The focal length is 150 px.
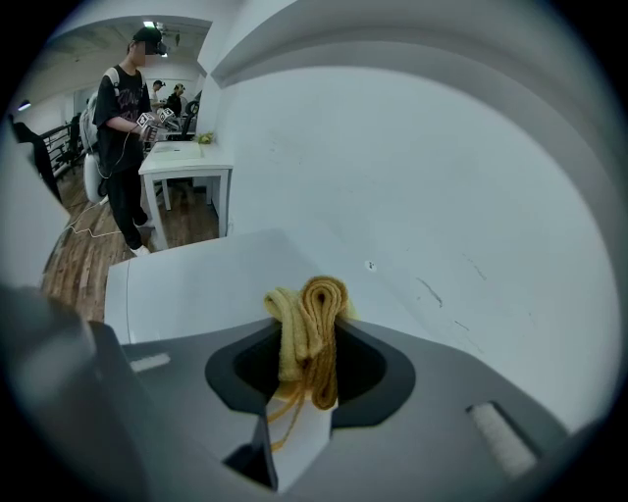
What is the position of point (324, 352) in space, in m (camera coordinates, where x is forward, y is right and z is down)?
(0.083, 0.008, 0.068)

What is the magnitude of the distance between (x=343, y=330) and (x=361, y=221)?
0.983 feet

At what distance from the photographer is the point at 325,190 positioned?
400 mm

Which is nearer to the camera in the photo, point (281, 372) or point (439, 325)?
point (281, 372)

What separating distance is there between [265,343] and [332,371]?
0.164 ft

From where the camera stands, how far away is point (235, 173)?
90.8 cm

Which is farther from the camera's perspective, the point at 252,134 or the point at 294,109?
the point at 252,134

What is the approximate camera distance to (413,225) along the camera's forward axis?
0.853 feet

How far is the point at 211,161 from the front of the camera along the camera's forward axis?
0.854 m

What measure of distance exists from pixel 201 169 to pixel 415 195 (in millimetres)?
1157

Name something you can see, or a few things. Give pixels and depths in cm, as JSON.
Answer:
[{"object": "yellow cloth", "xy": [312, 323], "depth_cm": 9.0}]

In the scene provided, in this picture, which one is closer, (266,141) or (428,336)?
(428,336)

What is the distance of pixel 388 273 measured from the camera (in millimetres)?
315

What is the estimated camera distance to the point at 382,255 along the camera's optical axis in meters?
0.319

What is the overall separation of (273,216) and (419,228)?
1.771 feet

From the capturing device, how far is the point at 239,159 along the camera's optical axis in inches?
32.07

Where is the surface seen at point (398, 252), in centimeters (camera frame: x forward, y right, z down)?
(29.1, 18.5, 1.4)

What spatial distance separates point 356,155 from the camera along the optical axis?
1.020 ft
